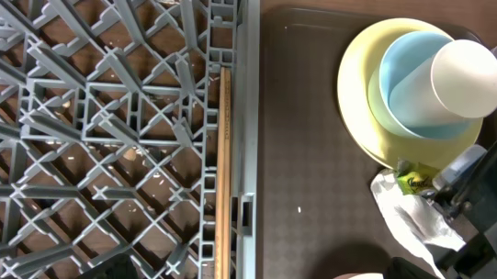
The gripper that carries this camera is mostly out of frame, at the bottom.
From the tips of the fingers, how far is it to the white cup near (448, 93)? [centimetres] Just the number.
26.0
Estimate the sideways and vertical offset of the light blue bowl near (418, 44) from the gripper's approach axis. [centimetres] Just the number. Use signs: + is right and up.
[16.9, 4.9]
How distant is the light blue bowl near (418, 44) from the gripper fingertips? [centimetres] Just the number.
32.3
